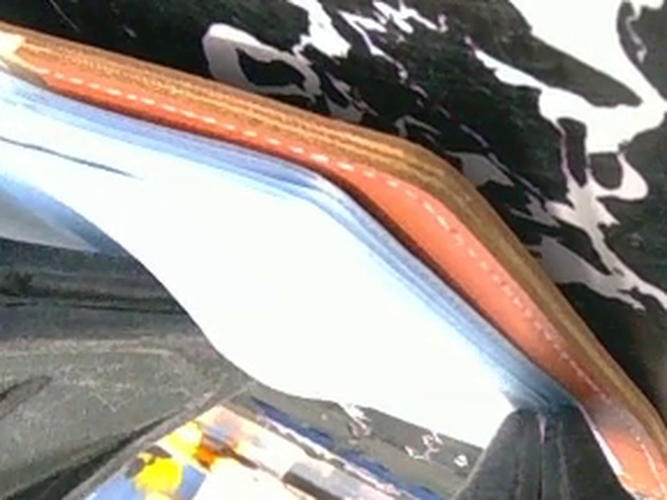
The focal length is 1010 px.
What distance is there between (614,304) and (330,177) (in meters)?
0.03

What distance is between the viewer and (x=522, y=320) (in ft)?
0.37

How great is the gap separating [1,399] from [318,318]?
5.9 cm

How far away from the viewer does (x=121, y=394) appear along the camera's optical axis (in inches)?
6.84

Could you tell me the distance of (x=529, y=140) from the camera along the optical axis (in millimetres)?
87

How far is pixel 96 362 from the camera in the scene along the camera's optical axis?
16.6 cm

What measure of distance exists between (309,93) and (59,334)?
71 mm

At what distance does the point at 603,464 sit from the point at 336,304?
0.04 metres

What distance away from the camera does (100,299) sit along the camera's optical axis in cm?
16.9

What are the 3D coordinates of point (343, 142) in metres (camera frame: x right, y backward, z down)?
(0.001, -0.098, -0.010)

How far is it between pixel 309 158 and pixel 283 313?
0.138ft

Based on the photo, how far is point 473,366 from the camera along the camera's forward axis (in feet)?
0.41

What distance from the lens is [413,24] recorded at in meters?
0.08

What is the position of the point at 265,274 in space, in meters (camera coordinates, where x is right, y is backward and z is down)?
(-0.008, -0.130, 0.003)

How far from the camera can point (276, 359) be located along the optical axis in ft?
0.53

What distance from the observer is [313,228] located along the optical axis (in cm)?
11.0

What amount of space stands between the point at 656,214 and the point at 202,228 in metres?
0.06

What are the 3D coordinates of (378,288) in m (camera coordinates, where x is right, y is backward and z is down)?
(0.006, -0.116, 0.004)
